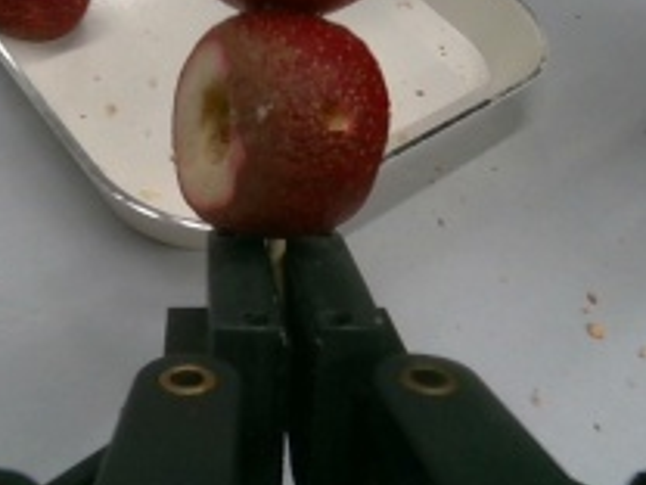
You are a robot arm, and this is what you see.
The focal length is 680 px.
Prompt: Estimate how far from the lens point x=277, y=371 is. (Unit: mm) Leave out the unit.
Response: 77

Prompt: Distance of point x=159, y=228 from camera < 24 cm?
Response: Yes

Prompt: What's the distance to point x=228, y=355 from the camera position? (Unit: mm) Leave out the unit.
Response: 75

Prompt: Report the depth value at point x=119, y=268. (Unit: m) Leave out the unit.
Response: 0.141

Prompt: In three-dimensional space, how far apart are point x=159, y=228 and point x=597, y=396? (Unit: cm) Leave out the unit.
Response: 10.6

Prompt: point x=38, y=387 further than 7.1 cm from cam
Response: Yes

